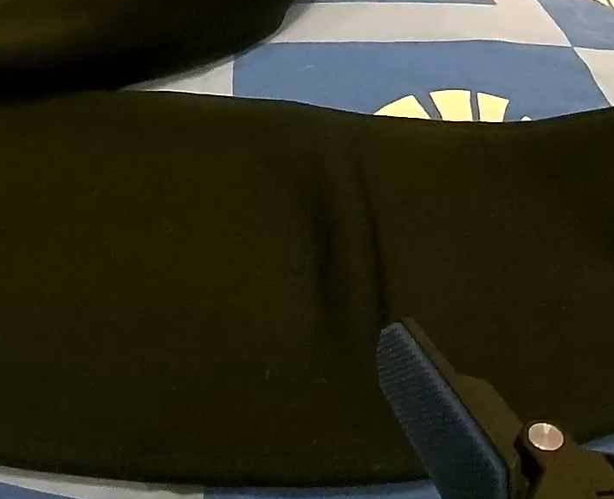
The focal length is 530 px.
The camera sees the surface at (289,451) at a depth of 6.4 inches.
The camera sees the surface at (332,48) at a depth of 11.5 inches.
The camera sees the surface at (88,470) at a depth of 6.0 inches.
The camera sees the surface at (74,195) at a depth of 8.4 inches.
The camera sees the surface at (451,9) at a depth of 12.7 inches.
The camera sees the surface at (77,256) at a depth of 7.7 inches.
